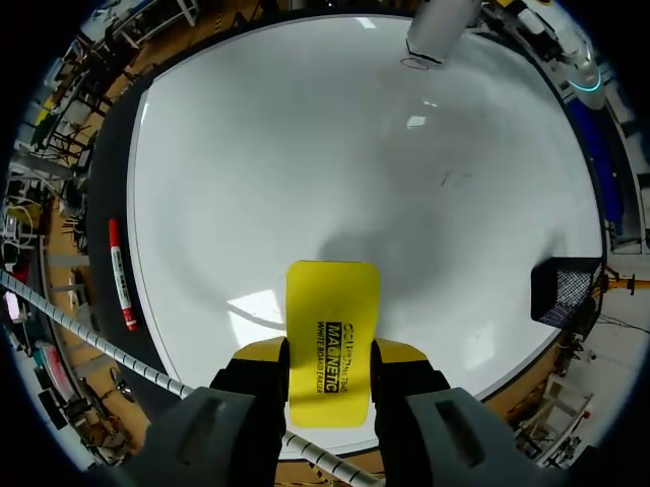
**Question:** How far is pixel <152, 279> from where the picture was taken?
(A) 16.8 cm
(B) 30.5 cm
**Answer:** A

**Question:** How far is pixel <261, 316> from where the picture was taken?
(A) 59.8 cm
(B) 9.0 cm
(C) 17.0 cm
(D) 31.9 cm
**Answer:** C

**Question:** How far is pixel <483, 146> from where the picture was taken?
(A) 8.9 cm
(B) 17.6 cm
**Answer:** B

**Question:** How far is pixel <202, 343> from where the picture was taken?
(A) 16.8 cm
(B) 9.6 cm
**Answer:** A

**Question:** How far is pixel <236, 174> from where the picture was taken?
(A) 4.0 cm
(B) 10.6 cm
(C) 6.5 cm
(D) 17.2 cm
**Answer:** D

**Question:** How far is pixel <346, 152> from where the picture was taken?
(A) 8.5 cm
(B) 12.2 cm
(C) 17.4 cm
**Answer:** C

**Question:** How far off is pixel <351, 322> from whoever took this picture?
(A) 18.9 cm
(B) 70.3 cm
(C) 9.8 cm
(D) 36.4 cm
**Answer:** C

